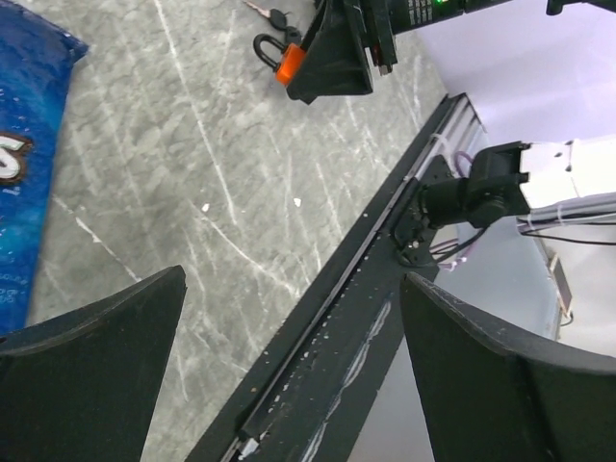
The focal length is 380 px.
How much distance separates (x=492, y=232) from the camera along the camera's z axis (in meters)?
0.70

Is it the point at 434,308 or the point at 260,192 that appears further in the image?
the point at 260,192

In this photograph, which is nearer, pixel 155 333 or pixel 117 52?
pixel 155 333

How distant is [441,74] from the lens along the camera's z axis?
2.315ft

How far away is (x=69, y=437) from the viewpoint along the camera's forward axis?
0.08 meters

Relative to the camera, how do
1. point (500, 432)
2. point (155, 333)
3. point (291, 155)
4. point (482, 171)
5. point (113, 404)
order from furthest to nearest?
point (482, 171), point (291, 155), point (155, 333), point (113, 404), point (500, 432)

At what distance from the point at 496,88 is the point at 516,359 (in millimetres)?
736

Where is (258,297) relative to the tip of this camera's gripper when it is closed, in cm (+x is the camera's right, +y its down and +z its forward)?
(-4.0, 4.3, 20.8)

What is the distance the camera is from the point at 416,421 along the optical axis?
47.6 centimetres

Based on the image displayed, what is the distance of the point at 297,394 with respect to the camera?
36.9 centimetres

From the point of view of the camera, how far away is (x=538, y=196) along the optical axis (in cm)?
41.9

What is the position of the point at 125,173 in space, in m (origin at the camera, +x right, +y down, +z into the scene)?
(-0.142, -0.047, 0.295)

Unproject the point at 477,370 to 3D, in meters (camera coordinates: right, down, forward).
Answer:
(0.036, 0.029, 0.079)

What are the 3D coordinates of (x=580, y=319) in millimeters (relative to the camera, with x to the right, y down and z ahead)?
(751, 235, 1021)

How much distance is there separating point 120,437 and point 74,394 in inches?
1.11

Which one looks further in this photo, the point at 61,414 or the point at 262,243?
the point at 262,243

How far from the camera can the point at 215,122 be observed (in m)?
0.35

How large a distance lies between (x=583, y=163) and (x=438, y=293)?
379mm

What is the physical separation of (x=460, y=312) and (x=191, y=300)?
10.20 inches

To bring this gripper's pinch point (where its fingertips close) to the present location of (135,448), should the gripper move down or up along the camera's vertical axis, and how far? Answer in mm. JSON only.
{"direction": "down", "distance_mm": 44}

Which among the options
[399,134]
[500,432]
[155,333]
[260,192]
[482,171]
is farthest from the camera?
[399,134]

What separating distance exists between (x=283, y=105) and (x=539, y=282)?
2.367 ft

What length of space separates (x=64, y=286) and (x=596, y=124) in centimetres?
78.4

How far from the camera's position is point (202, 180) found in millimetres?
337

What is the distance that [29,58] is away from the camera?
9.32 inches

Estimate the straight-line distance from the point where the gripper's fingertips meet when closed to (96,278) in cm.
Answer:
19.2

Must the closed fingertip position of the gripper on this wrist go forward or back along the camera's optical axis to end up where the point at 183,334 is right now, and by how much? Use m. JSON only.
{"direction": "forward", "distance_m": 0.158}
